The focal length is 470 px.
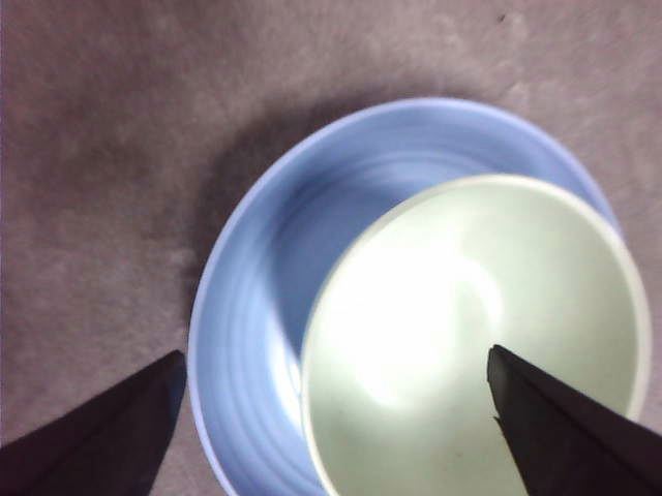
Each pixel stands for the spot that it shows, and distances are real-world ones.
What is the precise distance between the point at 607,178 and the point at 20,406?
28.2 centimetres

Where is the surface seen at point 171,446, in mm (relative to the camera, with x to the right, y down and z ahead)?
(-69, 82, 195)

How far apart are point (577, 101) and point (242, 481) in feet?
0.755

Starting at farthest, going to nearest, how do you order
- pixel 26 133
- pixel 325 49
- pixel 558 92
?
1. pixel 558 92
2. pixel 325 49
3. pixel 26 133

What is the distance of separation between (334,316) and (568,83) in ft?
0.529

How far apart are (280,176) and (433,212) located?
0.203ft

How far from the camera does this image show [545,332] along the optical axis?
20.4cm

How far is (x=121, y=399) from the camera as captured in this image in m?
0.095

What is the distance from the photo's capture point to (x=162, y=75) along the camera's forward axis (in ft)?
0.606

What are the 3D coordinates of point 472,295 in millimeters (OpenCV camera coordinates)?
(62, 22, 219)

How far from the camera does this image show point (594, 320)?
0.611 ft

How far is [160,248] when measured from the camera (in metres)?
0.189

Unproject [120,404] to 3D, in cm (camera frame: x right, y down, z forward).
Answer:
(-4.3, 3.1, 9.3)

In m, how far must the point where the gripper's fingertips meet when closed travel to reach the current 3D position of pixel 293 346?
0.081

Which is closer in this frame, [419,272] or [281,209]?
[281,209]

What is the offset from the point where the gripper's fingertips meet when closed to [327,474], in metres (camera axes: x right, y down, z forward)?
(-0.005, 0.043, 0.029)

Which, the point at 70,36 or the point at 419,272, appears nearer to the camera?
the point at 70,36

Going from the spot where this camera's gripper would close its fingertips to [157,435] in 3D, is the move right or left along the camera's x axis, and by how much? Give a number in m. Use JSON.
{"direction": "left", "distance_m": 0.042}

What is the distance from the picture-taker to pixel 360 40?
203mm

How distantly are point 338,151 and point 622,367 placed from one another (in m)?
0.137

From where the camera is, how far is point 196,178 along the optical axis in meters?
0.191

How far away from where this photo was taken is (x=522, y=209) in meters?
0.173

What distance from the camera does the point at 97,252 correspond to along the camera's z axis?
0.184m

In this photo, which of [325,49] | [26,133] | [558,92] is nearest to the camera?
[26,133]

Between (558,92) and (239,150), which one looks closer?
(239,150)

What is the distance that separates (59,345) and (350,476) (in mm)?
121

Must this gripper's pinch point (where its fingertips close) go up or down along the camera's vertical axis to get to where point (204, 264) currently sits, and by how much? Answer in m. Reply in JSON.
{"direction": "up", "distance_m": 0.023}
